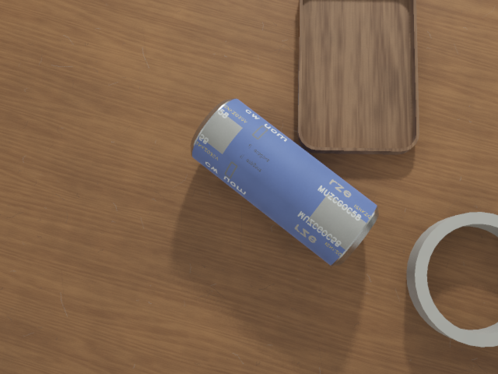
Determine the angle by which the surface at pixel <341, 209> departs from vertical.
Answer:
79°
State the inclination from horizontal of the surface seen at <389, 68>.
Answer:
0°
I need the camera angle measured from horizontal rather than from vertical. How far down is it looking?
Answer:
81°
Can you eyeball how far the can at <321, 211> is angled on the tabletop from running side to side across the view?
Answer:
39°
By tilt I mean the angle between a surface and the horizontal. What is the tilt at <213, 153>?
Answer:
40°
